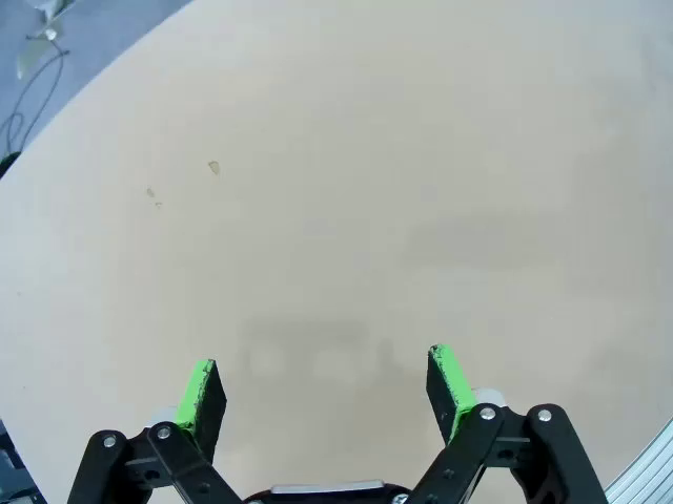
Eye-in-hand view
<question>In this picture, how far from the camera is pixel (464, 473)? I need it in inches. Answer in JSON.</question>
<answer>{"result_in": 3.0}</answer>
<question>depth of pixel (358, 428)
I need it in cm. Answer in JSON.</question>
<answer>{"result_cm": 25.0}</answer>
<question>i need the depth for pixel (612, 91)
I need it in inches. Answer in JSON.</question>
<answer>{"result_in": 10.3}</answer>
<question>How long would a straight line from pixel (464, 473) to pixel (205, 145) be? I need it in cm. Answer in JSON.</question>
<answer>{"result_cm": 28.9}</answer>
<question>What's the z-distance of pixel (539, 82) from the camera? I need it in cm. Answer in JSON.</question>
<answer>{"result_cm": 26.8}</answer>
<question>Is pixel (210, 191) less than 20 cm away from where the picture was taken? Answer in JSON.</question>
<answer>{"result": false}</answer>
